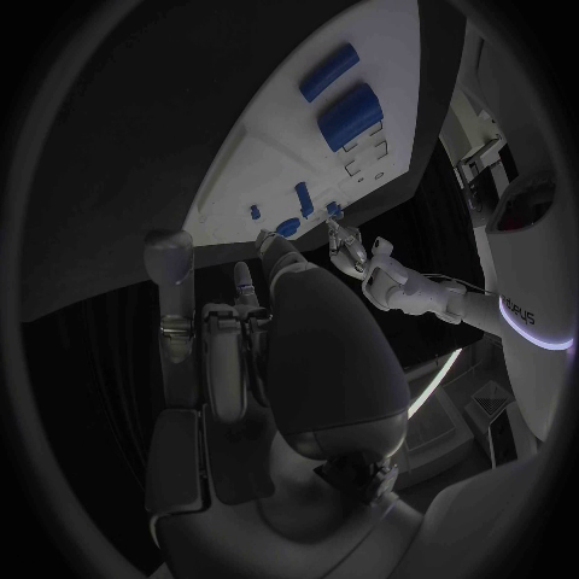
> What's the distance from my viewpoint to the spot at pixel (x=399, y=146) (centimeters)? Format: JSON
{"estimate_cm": 19.8}
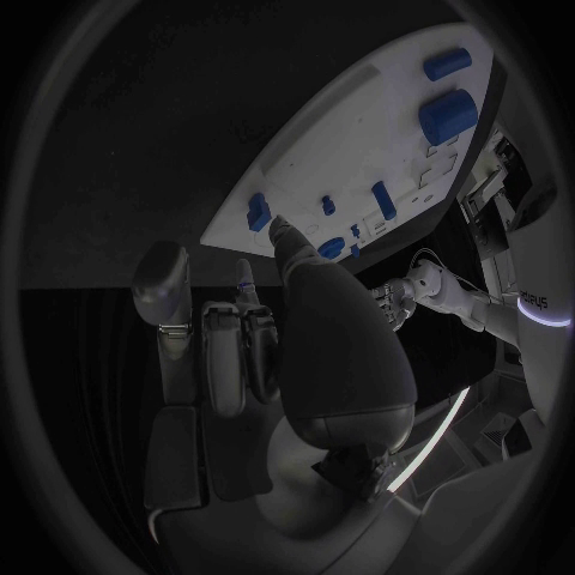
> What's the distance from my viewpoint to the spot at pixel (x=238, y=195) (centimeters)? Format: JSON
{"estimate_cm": 15.8}
